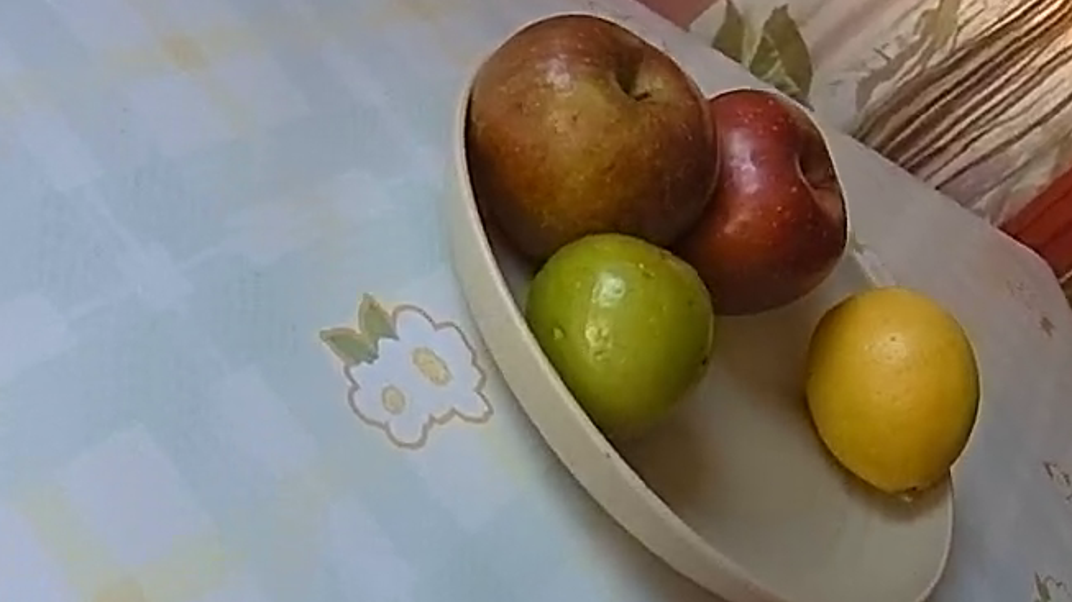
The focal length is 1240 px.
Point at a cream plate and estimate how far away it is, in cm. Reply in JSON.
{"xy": [729, 486], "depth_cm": 32.8}
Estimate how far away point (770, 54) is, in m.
0.68
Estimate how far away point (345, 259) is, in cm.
28.7
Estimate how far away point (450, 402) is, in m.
0.28
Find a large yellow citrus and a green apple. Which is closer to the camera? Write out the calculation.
Large yellow citrus: at (893, 374), depth: about 34.2 cm
Green apple: at (621, 315), depth: about 27.0 cm
Depths: 27.0 < 34.2
Closer to the camera: green apple
